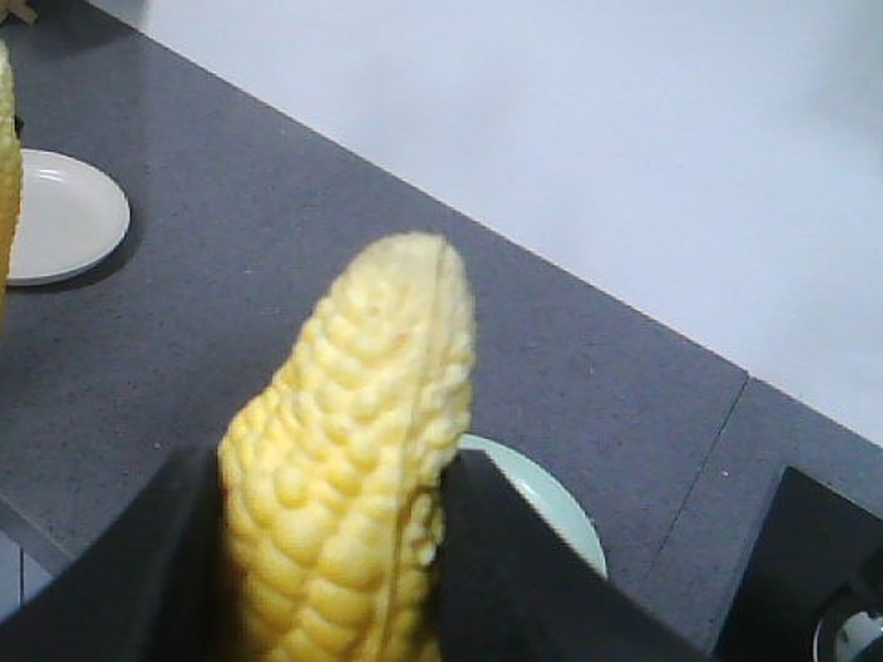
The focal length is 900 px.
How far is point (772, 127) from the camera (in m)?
0.80
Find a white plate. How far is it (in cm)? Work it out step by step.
Position in the image: (565, 511)
Edges: (478, 435), (602, 549)
Apparent span = sqrt((602 - 478)^2 + (549 - 435)^2) = 168 px
Physical span ≈ 12.5 cm
Depth = focal length * physical span / apparent span = 900 * 12.5 / 168 = 67.0 cm
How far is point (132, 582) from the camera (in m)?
0.08
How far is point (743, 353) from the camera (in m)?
0.91
